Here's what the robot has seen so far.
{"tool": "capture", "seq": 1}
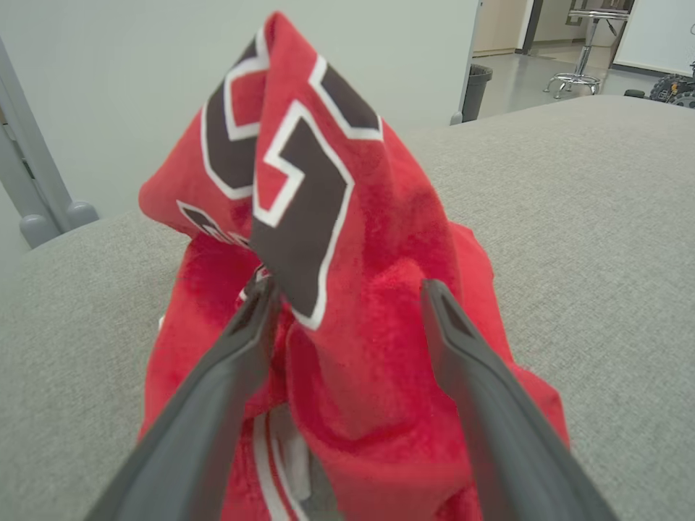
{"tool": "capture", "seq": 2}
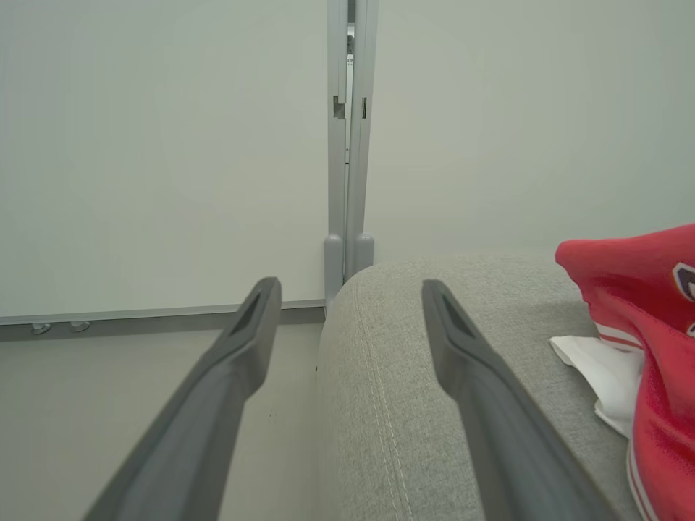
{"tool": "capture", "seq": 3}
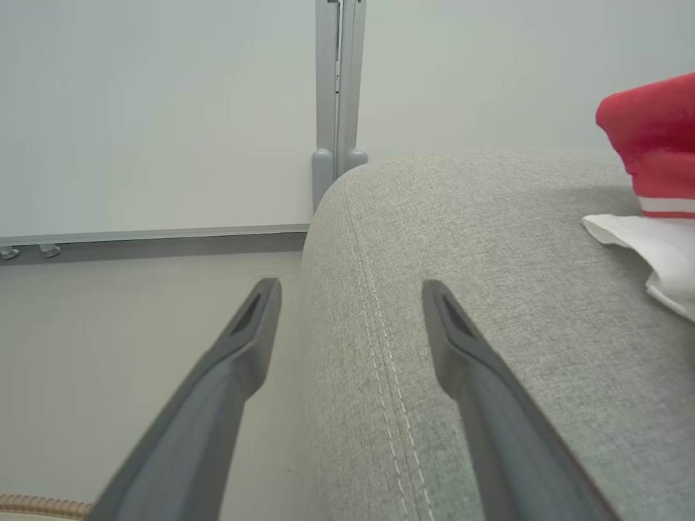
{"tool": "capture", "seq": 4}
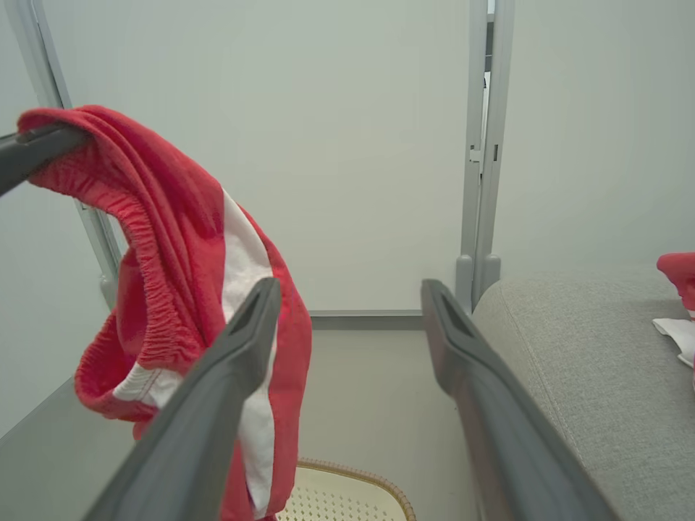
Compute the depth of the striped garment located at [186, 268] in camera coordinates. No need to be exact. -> 144 mm
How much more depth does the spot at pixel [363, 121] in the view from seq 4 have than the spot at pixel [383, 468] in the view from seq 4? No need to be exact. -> 170 mm
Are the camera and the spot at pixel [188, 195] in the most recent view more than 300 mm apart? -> No
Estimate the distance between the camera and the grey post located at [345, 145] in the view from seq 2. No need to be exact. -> 659 mm
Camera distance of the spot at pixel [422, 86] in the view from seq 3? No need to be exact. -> 617 mm
